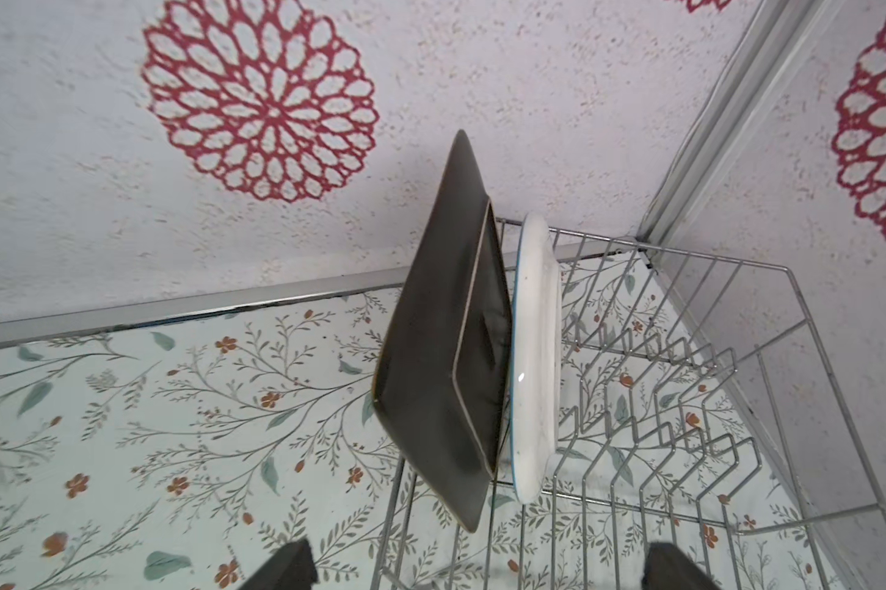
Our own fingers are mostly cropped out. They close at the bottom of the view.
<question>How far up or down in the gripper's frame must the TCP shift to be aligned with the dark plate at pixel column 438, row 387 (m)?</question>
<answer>down: 0.023 m</answer>
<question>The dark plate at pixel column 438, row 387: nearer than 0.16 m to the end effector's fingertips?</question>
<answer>yes</answer>
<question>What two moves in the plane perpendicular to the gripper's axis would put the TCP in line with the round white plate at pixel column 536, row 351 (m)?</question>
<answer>right: 0.033 m and down: 0.025 m</answer>
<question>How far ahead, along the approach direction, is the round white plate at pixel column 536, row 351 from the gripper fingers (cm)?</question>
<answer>14.1 cm</answer>
